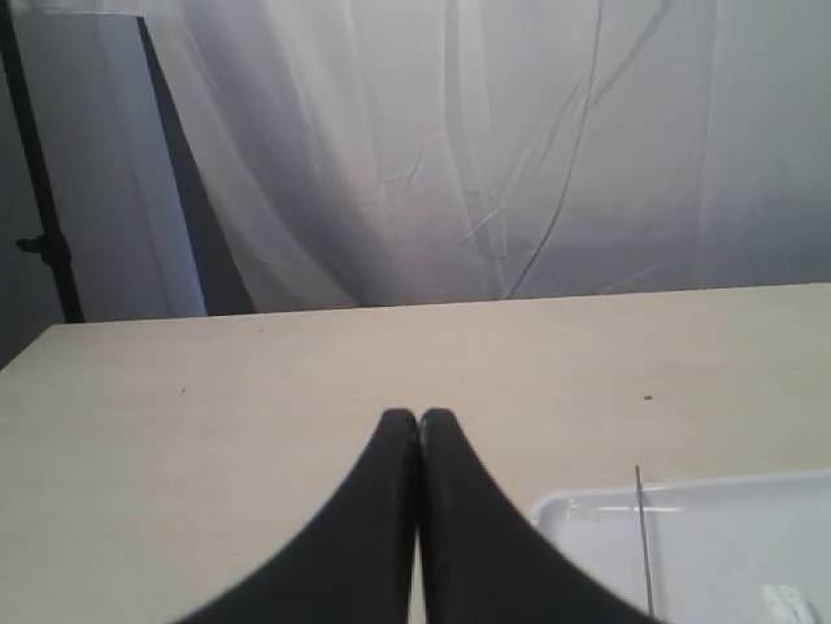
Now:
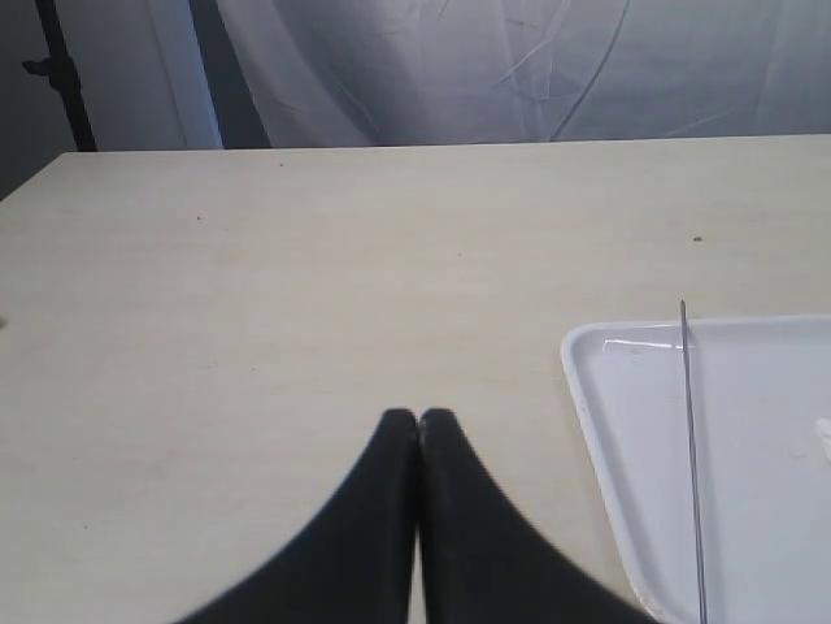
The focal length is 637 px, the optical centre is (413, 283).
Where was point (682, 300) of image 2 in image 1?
[636, 465]
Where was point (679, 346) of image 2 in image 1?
[636, 509]
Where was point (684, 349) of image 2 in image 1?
[641, 514]
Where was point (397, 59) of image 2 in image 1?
[368, 224]
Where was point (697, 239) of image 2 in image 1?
[648, 398]
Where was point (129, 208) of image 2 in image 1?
[116, 384]
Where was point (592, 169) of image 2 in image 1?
[549, 327]
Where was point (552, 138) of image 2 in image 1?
[512, 291]
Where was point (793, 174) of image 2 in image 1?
[729, 328]
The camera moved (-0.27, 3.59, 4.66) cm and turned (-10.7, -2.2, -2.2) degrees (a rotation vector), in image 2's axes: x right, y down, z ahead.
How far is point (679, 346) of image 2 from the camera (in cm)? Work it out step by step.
Match in image 1: (636, 509)
Lens distortion: small
With the camera's turn undone = (636, 509) rotated by (10.7, 2.2, 2.2) degrees = (646, 393)
Disparity in y = 393 - 346 = 47 px
Pixels from centre = 393 - 283 = 110 px
Depth = (focal length * move down - pixels from centre * move ahead) / disparity = (637 * 3.59 - 110 * 4.66) / 47 = (2286.83 - 512.6) / 47 = 1774.23 / 47 = 37.7 cm
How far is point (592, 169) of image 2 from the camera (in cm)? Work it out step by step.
Match in image 1: (549, 327)
Lens distortion: small
With the camera's turn undone = (549, 327) rotated by (10.7, 2.2, 2.2) degrees = (576, 213)
Disparity in y = 213 - 169 = 44 px
Pixels from centre = 213 - 283 = -70 px
Depth = (focal length * move down - pixels from centre * move ahead) / disparity = (637 * 3.59 - (-70) * 4.66) / 44 = (2286.83 - (-326.2)) / 44 = 2613.03 / 44 = 59.4 cm
